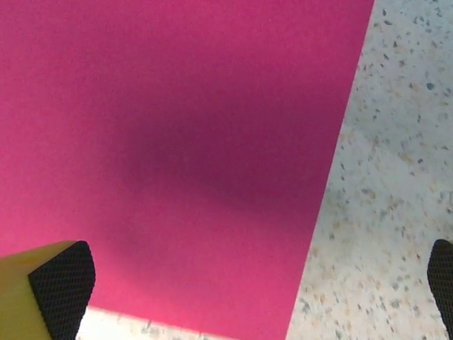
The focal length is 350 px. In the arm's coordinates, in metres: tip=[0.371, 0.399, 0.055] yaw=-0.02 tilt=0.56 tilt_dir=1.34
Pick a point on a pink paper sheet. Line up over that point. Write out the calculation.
Pink paper sheet: at (163, 56)
Spot straight below the gripper: (246, 228)
Error right in the image ≈ -0.032 m
Error up in the image ≈ 0.066 m
Image right, in the arm's axes = (cos(yaw), sin(yaw)) = (cos(-0.02), sin(-0.02)) = (1.000, -0.020)
Image up, in the arm's axes = (-sin(yaw), cos(yaw)) = (0.020, 1.000)
Move = error right × image right + error up × image up = -0.032 × (1.000, -0.020) + 0.066 × (0.020, 1.000) = (-0.031, 0.067) m
New position = tip + move = (0.371, 0.399) + (-0.031, 0.067) = (0.340, 0.466) m
Length of the move = √((-0.031)² + 0.067²) = 0.074 m
Lined up before moving (within 0.02 m)? 0.074 ≥ 0.02, so no
